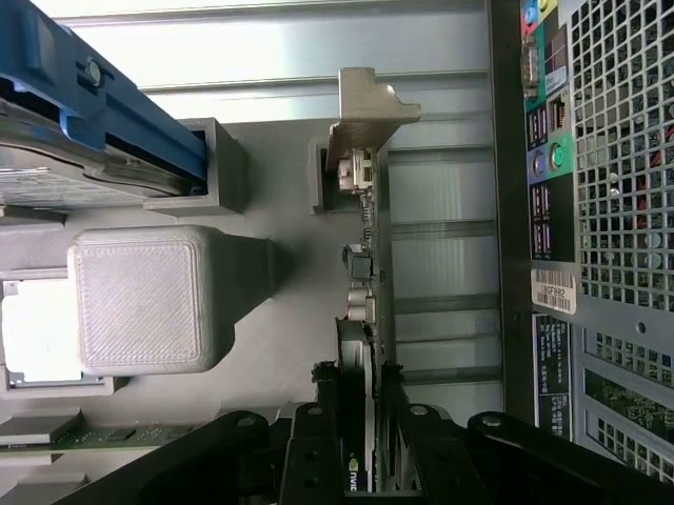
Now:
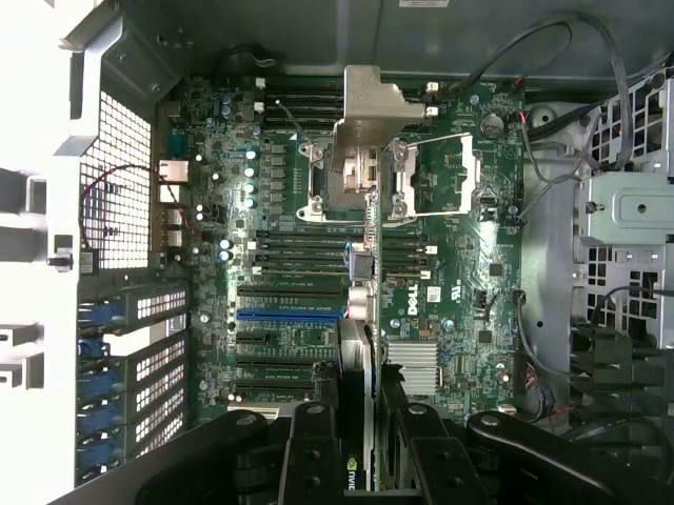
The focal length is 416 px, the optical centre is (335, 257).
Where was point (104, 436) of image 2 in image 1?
out of view
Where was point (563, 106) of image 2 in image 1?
out of view
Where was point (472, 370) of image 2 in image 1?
out of view
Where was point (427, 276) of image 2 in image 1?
out of view
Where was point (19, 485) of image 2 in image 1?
out of view
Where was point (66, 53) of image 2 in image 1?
out of view
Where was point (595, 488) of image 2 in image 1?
on the gripper
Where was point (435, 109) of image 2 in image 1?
out of view
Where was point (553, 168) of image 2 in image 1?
out of view
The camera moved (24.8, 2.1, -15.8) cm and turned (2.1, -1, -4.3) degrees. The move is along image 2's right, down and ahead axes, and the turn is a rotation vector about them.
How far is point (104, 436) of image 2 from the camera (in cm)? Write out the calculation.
Same point in image 1: out of view, so can't triangulate
Depth ≈ 24.9 cm
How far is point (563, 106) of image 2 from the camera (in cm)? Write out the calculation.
Same point in image 1: out of view, so can't triangulate
Depth ≈ 37.3 cm
